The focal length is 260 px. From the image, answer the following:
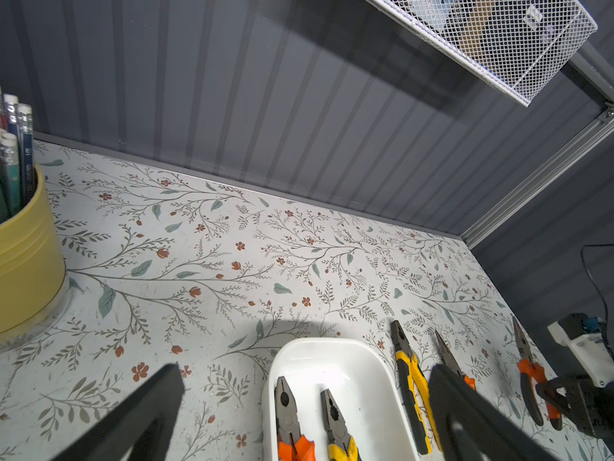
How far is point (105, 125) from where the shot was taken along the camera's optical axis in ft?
1.49

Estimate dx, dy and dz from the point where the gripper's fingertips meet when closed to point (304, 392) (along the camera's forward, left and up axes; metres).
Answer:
(0.240, 0.003, -0.147)

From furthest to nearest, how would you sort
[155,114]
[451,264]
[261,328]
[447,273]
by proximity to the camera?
[451,264] → [447,273] → [155,114] → [261,328]

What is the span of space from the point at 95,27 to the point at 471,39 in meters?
0.53

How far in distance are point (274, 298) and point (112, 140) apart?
40.9cm

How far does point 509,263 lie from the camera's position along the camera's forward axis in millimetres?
768

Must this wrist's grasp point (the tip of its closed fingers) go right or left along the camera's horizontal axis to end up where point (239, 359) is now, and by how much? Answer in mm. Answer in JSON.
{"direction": "left", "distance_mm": 85}

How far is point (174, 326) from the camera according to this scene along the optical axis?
0.32m

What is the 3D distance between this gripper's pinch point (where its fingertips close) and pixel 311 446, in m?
0.22

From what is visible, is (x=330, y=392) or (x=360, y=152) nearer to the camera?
(x=330, y=392)

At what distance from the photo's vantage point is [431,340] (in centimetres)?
49.3

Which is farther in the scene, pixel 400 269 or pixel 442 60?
pixel 400 269

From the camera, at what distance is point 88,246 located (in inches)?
13.23

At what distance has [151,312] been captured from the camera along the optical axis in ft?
1.05

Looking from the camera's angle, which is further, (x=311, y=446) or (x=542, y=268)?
(x=542, y=268)

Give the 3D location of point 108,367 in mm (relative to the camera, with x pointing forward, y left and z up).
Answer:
(268, 209, -134)

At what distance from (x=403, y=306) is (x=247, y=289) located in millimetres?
316

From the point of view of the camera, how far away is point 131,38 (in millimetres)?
377

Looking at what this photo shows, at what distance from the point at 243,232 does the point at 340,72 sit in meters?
0.32

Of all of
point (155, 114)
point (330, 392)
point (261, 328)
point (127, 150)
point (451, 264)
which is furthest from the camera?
point (451, 264)

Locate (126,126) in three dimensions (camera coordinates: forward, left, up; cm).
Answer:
(46.1, 32.6, 17.5)

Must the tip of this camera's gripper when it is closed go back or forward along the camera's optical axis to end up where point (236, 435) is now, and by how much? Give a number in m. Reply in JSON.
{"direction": "forward", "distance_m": 0.182}

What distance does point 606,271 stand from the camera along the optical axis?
587mm

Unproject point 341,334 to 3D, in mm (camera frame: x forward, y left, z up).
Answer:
(417, -56, -157)

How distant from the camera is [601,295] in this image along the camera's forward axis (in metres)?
0.59

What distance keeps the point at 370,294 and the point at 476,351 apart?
24.8cm

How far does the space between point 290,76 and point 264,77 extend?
1.82 inches
